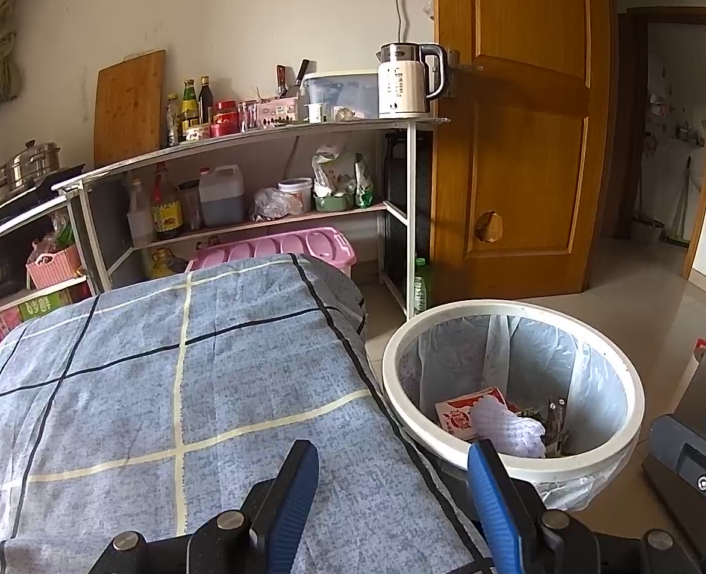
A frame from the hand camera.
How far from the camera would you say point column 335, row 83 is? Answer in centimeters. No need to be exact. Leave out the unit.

112

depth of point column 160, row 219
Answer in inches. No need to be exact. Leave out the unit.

48

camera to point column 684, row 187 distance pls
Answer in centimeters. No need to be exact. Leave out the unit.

236

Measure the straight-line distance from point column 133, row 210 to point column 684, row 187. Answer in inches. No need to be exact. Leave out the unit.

161

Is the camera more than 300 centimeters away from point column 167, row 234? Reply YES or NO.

NO

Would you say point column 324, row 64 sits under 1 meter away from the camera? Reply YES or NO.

NO

